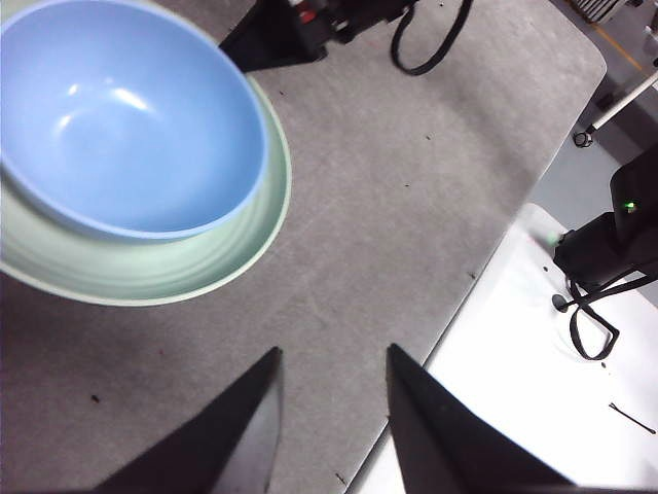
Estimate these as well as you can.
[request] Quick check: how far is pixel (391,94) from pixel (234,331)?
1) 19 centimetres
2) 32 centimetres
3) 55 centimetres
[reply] 2
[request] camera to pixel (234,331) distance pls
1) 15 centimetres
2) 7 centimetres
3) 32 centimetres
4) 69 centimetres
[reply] 3
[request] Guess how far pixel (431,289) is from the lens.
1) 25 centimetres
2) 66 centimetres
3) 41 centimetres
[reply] 3
